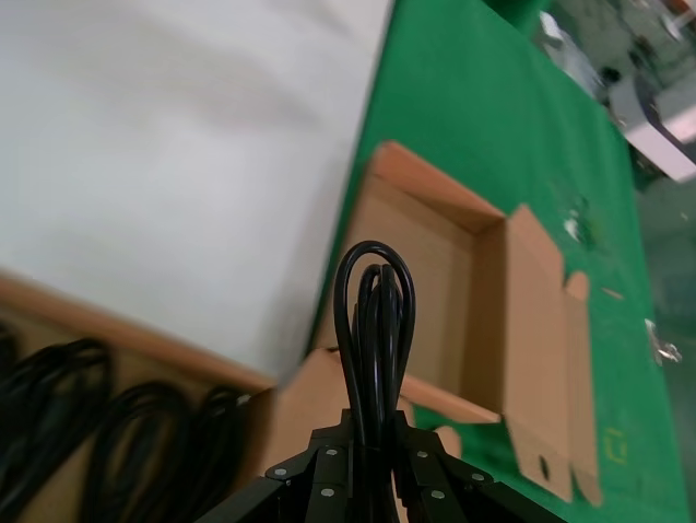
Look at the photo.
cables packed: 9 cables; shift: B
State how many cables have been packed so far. 9 cables
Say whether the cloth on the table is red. No, the cloth is green.
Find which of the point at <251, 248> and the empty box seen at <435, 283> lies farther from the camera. The empty box seen at <435, 283>, it's more distant.
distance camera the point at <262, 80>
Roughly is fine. I'd say 455 mm.
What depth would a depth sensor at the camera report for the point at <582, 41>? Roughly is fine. Maybe 3295 mm.
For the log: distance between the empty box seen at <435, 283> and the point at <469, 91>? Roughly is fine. Around 366 mm.
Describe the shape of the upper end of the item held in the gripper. It bends round into a rounded loop.
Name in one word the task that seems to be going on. Packing
